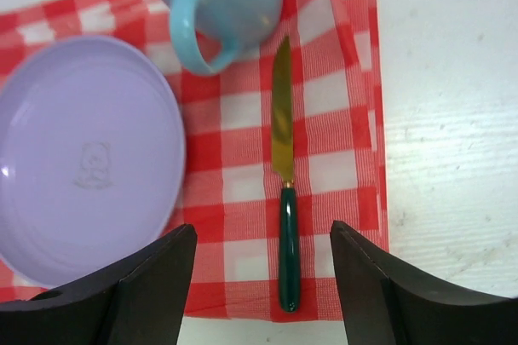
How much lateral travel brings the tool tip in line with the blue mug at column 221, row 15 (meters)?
Left by 0.024 meters.
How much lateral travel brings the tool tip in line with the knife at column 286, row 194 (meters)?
Right by 0.014 meters.
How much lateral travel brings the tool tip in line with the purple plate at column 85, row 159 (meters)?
Left by 0.151 meters.
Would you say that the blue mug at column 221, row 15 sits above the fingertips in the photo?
Yep.
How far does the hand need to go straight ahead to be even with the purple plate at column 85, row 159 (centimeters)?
11.6 centimeters.
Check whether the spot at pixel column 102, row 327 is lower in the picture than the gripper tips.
Yep.
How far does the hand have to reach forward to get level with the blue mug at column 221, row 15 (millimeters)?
119 millimeters.
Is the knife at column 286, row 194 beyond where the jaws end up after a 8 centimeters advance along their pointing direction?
Nope.
